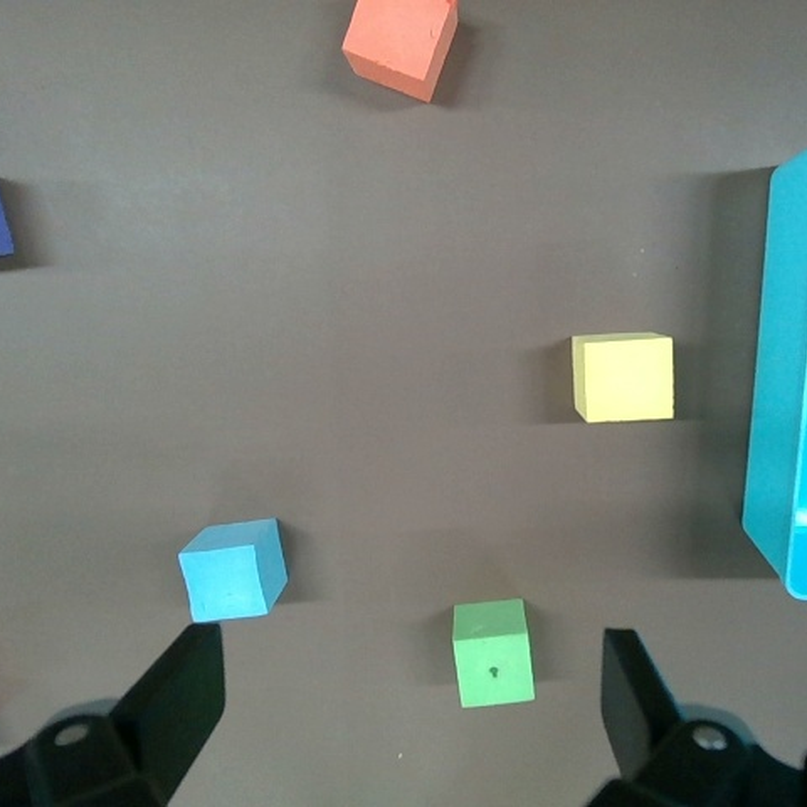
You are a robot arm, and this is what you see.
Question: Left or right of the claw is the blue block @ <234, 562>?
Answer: left

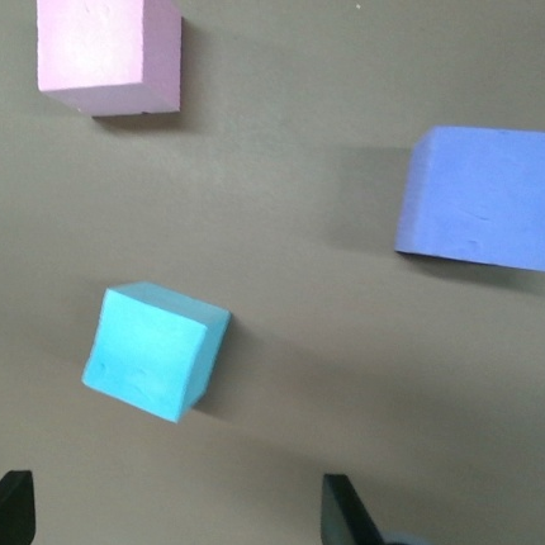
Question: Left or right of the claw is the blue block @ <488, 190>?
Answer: right

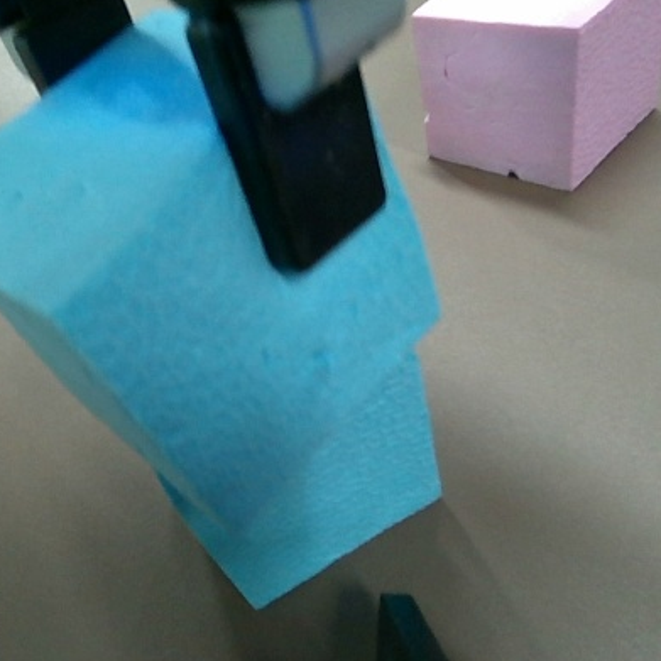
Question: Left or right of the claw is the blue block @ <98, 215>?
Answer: left

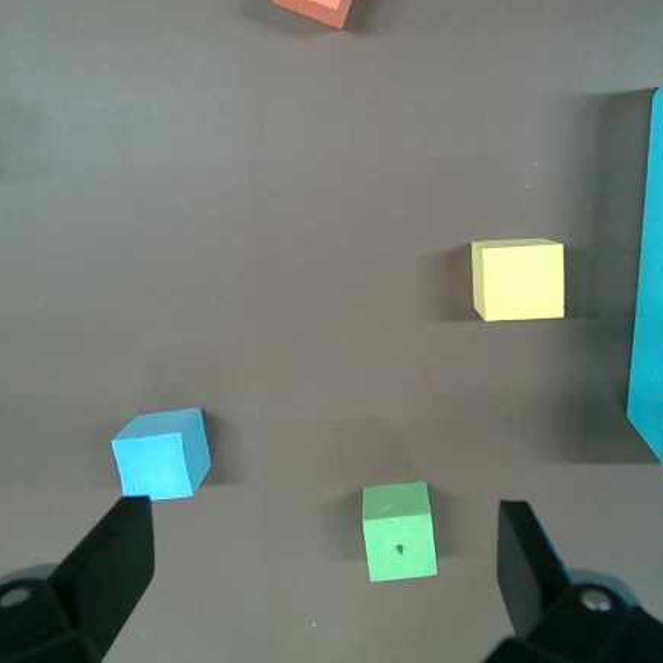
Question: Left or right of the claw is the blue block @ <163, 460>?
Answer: left

